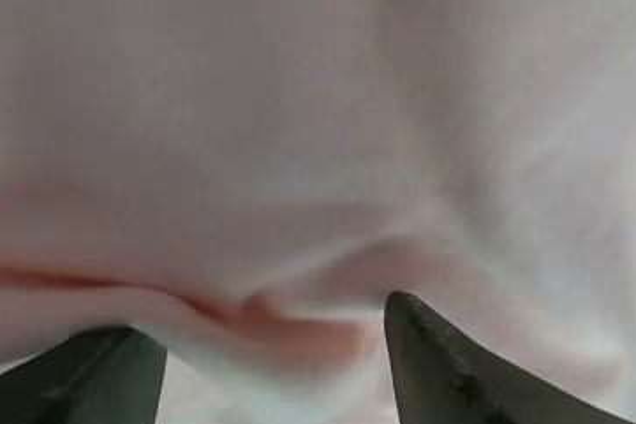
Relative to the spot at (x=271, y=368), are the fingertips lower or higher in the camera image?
Higher.
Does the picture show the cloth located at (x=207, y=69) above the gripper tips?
Yes.
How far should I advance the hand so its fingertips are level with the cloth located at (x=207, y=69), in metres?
0.008 m.
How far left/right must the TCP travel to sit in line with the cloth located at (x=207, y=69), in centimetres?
1.0 cm to the left.
